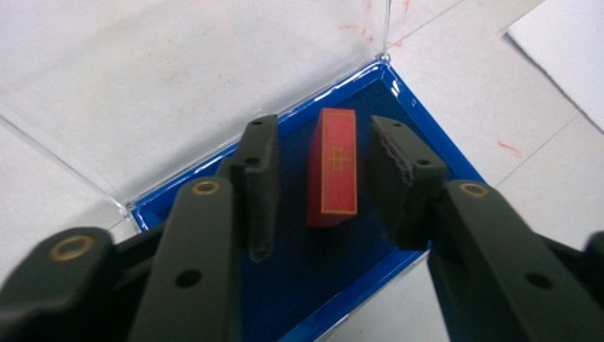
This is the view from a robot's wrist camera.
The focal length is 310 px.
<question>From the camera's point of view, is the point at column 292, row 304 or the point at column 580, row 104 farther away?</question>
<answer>point at column 580, row 104</answer>
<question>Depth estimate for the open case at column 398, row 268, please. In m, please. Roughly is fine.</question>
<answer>0.12</answer>
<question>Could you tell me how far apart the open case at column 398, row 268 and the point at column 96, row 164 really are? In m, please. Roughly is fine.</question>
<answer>0.14</answer>
